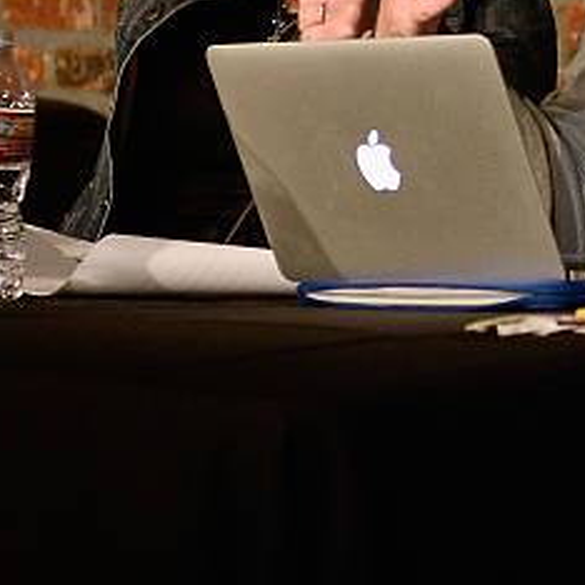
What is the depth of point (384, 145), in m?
2.897
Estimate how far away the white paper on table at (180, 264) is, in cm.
308.2
